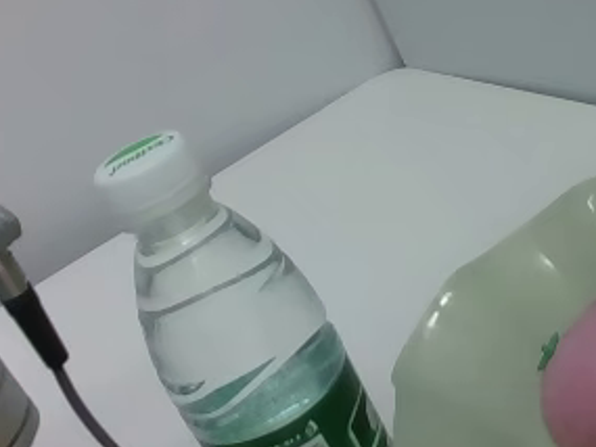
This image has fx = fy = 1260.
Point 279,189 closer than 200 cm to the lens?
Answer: yes
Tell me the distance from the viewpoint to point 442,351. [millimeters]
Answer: 484 mm
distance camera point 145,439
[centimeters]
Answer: 62.2 cm
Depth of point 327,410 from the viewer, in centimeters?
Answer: 42.5 cm
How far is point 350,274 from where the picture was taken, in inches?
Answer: 26.7 in
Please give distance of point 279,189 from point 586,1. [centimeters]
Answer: 24.4 cm
